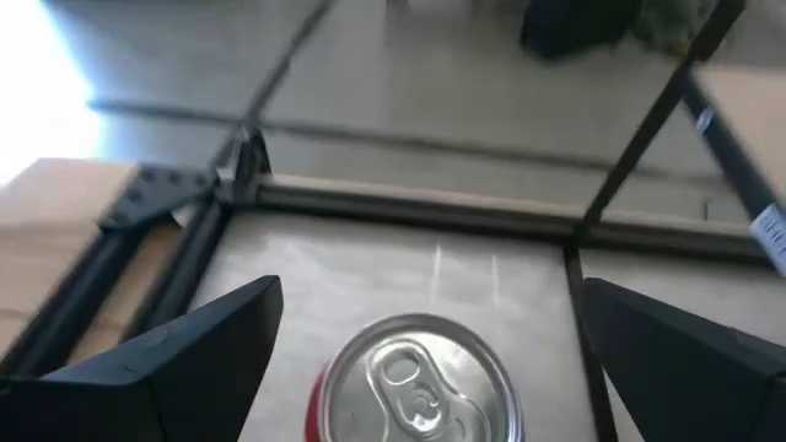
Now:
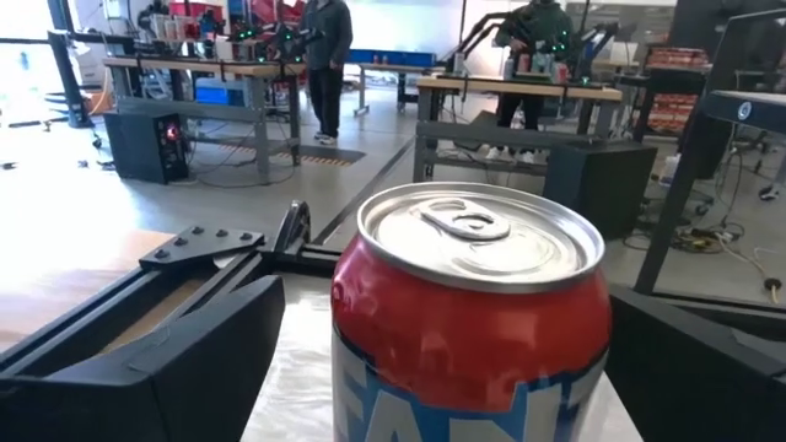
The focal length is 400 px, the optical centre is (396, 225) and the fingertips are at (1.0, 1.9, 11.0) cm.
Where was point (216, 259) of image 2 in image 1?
[175, 211]
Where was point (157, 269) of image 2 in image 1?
[120, 233]
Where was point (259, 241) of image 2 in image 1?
[215, 183]
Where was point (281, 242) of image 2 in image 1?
[238, 188]
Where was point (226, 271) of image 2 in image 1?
[190, 229]
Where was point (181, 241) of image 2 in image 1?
[134, 194]
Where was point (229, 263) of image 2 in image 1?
[189, 215]
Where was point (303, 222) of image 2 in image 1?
[259, 152]
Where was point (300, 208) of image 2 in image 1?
[250, 140]
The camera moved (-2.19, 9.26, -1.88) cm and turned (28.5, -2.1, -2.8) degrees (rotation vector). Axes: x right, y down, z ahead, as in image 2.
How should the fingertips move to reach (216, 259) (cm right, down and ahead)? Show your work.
Same point in image 1: (175, 211)
Lens distortion: small
Corrected for the turn = (175, 211) rotated by (-28.5, 2.1, 2.8) degrees = (167, 410)
Shift in y = 410 - 259 = 151 px
Pixels from centre = 410 - 225 = 185 px
Depth = (focal length × move down - pixels from centre × move ahead) / shift = (400 × 9.26 - 185 × (-1.88)) / 151 = (3704 - (-347.8)) / 151 = 4051.8 / 151 = 26.8 cm
Right of the camera = (x - centre x) × depth / focal length = (216 - 396) × 26.8 / 400 = -12.1 cm
Down from the camera = (y - centre y) × depth / focal length = (259 - 225) × 26.8 / 400 = 2.3 cm
From the fingertips = (right, down, depth) - fingertips = (-12.1, 2.3, 26.8) - (1.0, 1.9, 11.0) = (-13.1, 0.4, 15.8) cm
Would closing now pinch that exact spot? no
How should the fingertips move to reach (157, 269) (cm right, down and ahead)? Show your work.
Same point in image 1: (120, 233)
Lens distortion: small
Corrected for the turn = (120, 233) rotated by (-28.5, 2.1, 2.8) degrees = (100, 433)
Shift in y = 433 - 269 = 164 px
Pixels from centre = 433 - 225 = 208 px
Depth = (focal length × move down - pixels from centre × move ahead) / shift = (400 × 9.26 - 208 × (-1.88)) / 164 = (3704 - (-391.04)) / 164 = 4095.04 / 164 = 25.0 cm
Right of the camera = (x - centre x) × depth / focal length = (157 - 396) × 25.0 / 400 = -14.9 cm
Down from the camera = (y - centre y) × depth / focal length = (269 - 225) × 25.0 / 400 = 2.8 cm
From the fingertips = (right, down, depth) - fingertips = (-14.9, 2.8, 25.0) - (1.0, 1.9, 11.0) = (-15.9, 0.9, 14.0) cm
Would closing now pinch that exact spot? no
